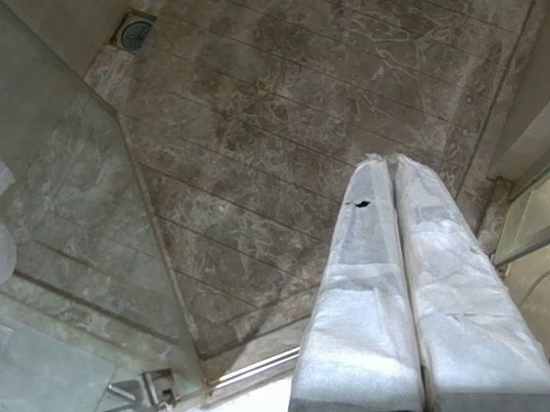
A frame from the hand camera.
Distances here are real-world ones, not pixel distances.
dist pixel x=340, y=113 to pixel x=401, y=121:
121 mm.
dist pixel x=379, y=0 to pixel x=355, y=94:
224 mm.
dist pixel x=330, y=30 to pixel x=182, y=143:
380 mm.
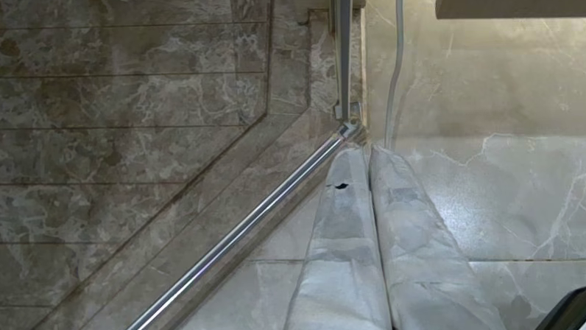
dist pixel x=325, y=33 to pixel x=56, y=169:
405 mm.
dist pixel x=449, y=86 to pixel x=196, y=226:
391 mm.
dist pixel x=431, y=152 to pixel x=263, y=37:
287 mm.
